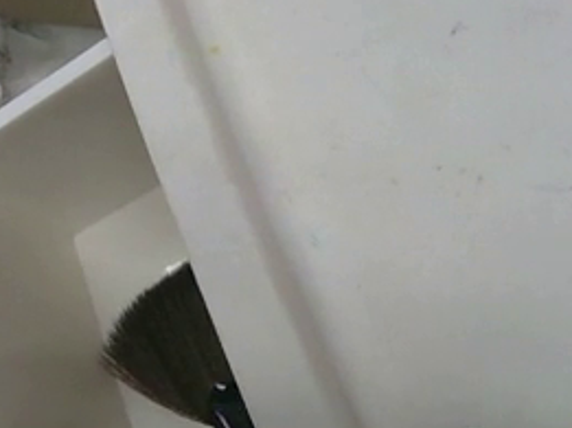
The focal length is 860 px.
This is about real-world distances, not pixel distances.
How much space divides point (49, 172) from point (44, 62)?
0.287 metres

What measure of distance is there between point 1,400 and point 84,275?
73mm

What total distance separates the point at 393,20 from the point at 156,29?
0.160 feet

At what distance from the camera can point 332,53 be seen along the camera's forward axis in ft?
0.590

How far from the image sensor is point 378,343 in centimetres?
16.0

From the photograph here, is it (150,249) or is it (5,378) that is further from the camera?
(150,249)

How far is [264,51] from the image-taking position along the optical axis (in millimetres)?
185

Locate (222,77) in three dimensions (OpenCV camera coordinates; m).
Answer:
(-0.014, -0.028, 0.187)

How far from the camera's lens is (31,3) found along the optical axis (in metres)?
0.488

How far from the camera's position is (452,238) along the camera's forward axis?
161 millimetres

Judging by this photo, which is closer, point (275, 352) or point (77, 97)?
point (275, 352)

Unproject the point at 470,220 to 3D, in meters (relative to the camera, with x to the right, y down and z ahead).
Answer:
(0.034, 0.002, 0.161)

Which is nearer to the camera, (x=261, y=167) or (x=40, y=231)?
(x=261, y=167)

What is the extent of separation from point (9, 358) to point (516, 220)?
0.145 m

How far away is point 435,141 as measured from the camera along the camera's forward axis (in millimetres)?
167

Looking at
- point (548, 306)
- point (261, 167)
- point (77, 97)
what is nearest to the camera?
point (548, 306)

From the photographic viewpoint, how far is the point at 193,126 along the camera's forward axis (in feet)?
0.577

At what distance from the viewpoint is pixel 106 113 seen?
23.5 cm

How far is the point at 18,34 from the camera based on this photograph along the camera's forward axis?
0.531 meters

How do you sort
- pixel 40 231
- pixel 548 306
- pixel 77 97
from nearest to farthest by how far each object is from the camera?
pixel 548 306 < pixel 77 97 < pixel 40 231

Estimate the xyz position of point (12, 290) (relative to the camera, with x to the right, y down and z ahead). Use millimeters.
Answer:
(-80, 22, 248)

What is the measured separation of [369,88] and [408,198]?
0.079 feet

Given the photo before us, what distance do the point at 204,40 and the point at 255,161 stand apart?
0.031 meters
